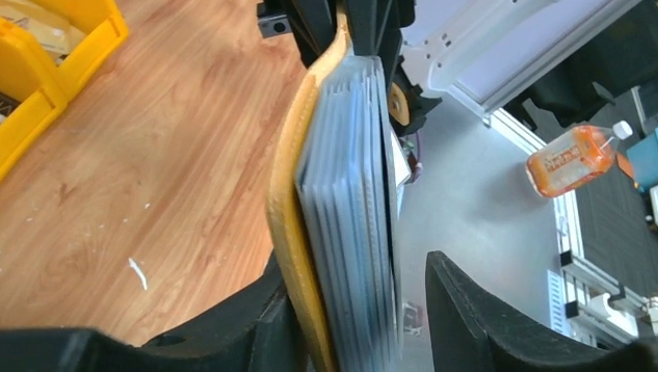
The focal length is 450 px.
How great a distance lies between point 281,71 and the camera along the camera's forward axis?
670mm

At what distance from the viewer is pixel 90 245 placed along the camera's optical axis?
42.7 cm

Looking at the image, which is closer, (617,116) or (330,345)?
(330,345)

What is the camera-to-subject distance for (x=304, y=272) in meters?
0.098

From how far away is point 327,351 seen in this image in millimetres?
111

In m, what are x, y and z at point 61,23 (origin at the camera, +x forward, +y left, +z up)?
(0.508, 0.283, 0.173)

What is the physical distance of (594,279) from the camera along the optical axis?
0.823 metres

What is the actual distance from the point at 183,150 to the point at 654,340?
529 millimetres

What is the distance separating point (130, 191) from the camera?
470mm

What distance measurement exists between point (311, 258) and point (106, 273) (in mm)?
382

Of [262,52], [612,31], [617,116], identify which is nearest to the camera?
[262,52]

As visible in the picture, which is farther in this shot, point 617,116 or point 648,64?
point 617,116

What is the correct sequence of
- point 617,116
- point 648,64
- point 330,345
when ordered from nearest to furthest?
point 330,345, point 648,64, point 617,116

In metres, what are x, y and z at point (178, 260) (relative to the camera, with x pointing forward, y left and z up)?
(0.460, 0.149, -0.074)

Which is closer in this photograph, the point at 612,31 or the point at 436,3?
the point at 436,3

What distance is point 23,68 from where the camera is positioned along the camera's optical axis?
0.416m

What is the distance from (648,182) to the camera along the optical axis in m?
3.659

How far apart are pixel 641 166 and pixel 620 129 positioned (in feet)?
12.303

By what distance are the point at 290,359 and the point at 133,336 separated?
359 millimetres

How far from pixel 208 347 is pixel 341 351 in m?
0.053

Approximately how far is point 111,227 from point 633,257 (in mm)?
3548

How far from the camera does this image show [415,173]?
715 mm

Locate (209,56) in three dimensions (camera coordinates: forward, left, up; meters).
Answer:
(0.612, 0.156, 0.170)
